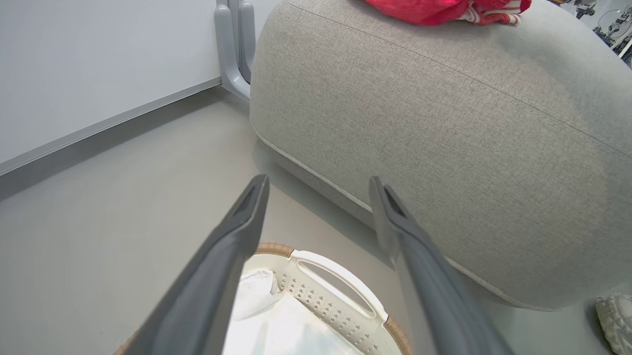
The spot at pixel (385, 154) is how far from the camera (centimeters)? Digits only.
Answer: 30.0
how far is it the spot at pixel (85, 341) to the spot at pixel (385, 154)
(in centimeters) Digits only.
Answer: 44.1
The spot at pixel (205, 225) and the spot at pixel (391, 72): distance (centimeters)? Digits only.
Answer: 37.2
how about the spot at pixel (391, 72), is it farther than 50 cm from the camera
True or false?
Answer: False.
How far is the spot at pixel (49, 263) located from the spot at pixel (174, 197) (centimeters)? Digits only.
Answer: 19.2
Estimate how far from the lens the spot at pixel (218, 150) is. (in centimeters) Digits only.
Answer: 54.7
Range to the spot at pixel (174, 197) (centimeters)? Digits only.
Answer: 45.2
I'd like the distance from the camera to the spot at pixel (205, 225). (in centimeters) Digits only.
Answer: 43.0
